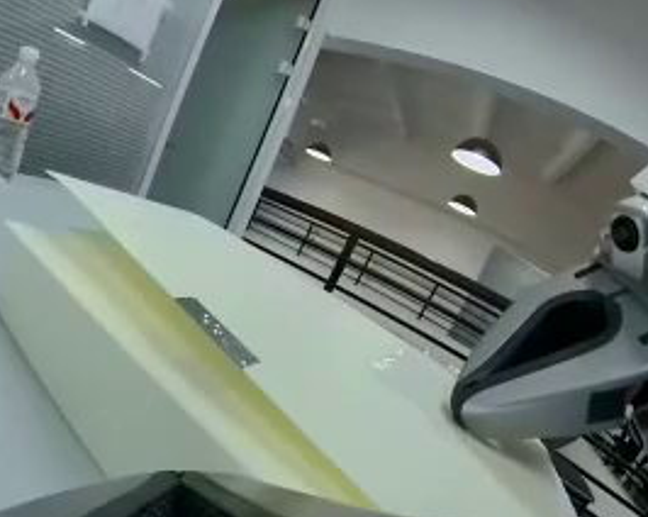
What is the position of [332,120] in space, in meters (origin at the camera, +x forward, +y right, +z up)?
(4.914, 0.171, 1.798)

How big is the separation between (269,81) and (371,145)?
2817 millimetres

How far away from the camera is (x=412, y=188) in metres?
4.913

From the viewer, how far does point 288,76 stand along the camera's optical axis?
225.8 centimetres

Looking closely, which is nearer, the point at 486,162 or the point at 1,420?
the point at 1,420

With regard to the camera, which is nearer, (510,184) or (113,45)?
(113,45)

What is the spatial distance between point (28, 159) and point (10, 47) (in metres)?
0.376

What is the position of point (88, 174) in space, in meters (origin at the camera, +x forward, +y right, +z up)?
(1.205, -0.873, 0.353)

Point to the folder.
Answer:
[135, 328]

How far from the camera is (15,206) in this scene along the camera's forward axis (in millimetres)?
367

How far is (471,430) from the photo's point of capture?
0.575 feet

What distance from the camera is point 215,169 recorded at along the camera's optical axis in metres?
2.332

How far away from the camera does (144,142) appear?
1.407 metres

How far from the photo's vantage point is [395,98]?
4.637 meters

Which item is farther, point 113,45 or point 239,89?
point 239,89

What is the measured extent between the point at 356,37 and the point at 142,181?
1.706 m

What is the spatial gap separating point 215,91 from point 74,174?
143.0 centimetres

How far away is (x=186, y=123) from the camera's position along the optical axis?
2352mm
